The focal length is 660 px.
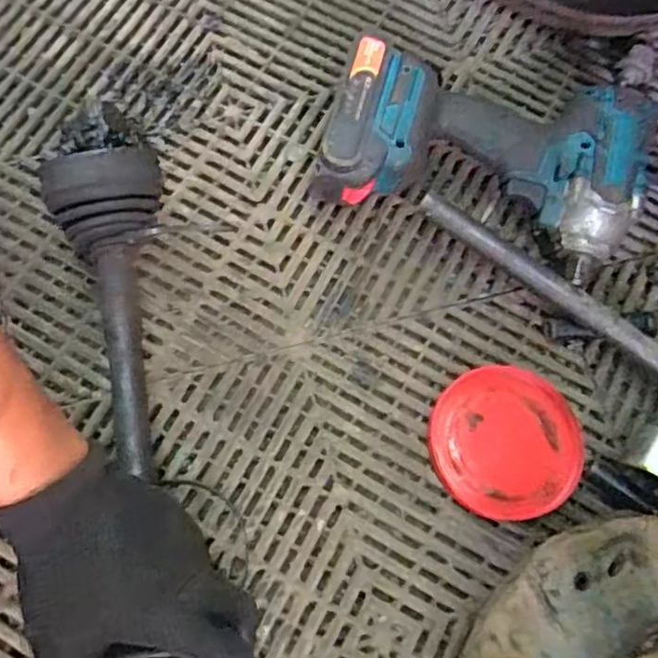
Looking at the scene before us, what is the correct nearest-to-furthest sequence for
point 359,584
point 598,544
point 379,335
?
point 598,544 < point 359,584 < point 379,335

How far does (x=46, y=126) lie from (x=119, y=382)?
23.4 centimetres

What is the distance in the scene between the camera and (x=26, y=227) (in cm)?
48.1

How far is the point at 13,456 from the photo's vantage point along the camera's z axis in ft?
0.953

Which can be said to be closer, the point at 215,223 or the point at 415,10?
the point at 215,223

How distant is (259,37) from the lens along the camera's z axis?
54.1 centimetres

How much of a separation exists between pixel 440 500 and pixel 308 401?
0.367 feet

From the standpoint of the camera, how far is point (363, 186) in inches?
17.97

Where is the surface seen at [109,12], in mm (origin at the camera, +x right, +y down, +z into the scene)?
(-186, -268, 539)

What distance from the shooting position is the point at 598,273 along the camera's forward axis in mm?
509

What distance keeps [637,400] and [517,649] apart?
21.5cm

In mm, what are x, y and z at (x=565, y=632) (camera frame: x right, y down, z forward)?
(123, 158, 353)

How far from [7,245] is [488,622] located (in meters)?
0.408

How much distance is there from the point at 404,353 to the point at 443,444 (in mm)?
70

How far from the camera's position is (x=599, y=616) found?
14.18 inches

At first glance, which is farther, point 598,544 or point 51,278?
point 51,278

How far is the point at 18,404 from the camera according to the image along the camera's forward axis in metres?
0.296

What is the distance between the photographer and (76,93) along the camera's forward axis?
0.515 m

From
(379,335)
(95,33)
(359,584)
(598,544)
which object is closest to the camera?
(598,544)

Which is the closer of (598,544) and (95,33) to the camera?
(598,544)

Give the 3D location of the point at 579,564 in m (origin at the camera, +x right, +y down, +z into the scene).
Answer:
(0.136, 0.128, 0.370)

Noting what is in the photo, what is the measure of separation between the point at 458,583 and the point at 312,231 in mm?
267

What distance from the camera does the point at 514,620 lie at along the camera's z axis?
35.4 cm
